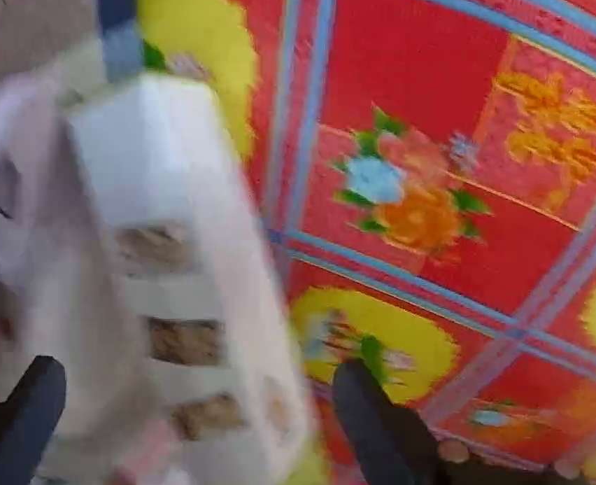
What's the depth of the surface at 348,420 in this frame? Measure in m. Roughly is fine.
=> approx. 0.11 meters
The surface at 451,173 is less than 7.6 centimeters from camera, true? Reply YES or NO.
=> NO
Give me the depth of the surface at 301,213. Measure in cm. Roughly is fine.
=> approx. 24 centimeters
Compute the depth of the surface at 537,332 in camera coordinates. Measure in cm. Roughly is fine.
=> approx. 23 centimeters
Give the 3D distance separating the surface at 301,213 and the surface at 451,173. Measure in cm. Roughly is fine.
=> approx. 9 centimeters
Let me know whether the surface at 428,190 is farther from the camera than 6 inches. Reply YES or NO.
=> YES
